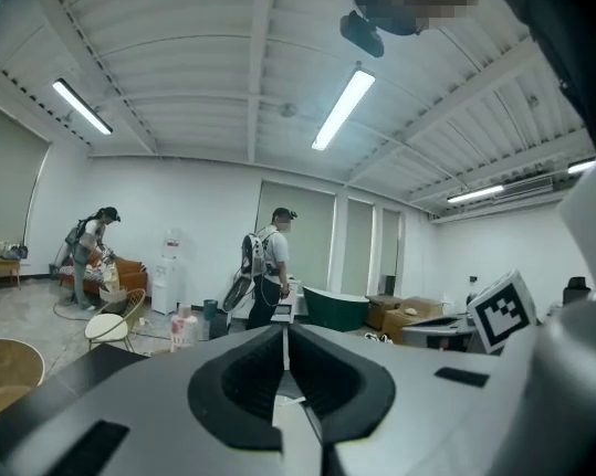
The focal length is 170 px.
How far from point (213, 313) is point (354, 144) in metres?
3.289

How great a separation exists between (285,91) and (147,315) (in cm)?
333.4

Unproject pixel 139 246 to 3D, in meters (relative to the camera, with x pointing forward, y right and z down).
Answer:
(2.163, -2.716, 0.153)

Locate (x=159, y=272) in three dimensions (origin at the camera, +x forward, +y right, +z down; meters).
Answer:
(1.947, -2.009, 0.508)

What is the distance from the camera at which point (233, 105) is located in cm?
161.9

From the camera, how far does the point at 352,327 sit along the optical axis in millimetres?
2530

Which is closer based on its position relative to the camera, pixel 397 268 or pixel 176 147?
pixel 176 147

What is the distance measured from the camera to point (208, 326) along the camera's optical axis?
1.980m

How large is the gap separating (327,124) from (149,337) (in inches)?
120.17

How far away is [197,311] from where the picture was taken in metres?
2.296

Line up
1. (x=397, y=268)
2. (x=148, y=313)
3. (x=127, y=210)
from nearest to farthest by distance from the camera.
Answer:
(x=148, y=313) < (x=127, y=210) < (x=397, y=268)

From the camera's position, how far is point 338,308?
235.4cm

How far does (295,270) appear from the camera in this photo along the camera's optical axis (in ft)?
10.027

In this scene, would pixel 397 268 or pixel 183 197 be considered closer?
pixel 183 197

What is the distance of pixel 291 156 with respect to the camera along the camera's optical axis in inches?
107.54

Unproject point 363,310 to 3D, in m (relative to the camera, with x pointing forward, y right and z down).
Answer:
(2.608, 1.108, 1.218)

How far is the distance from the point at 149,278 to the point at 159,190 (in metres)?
1.582

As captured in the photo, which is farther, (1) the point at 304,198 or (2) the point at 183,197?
(1) the point at 304,198

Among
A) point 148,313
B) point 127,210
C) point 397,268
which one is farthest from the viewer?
point 397,268

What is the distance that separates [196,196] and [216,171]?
22.56 inches

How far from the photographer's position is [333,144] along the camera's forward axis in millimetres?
2311

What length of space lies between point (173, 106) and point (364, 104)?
7.703ft

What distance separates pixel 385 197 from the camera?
366.1cm
